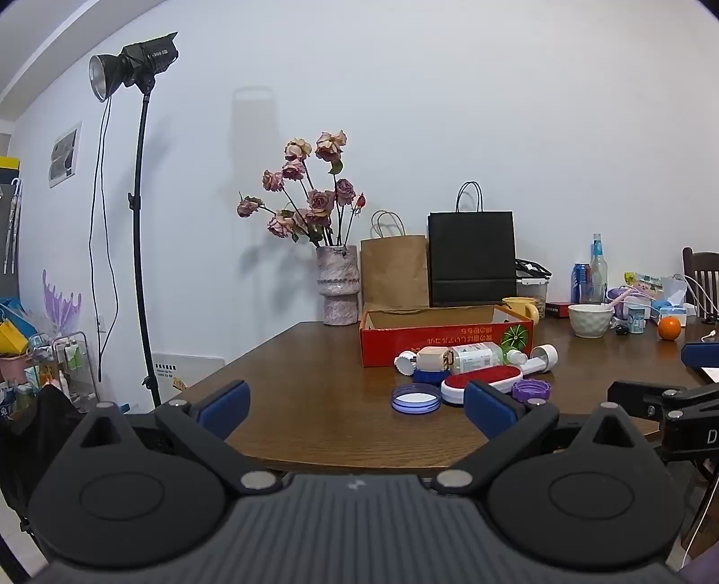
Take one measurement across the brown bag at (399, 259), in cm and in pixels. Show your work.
True span ≈ 20.4 cm
Edges: (361, 261), (426, 258)
Apparent span = √((426 − 361)² + (261 − 258)²) = 65 px
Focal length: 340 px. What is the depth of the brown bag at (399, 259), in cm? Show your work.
Depth = focal length × true span / apparent span = 340 × 20.4 / 65 = 106.7 cm
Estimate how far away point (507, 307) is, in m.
0.798
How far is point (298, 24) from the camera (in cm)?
100.1
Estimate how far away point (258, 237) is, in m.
1.133
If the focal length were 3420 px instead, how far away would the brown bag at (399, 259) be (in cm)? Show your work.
Depth = focal length × true span / apparent span = 3420 × 20.4 / 65 = 1073.4 cm
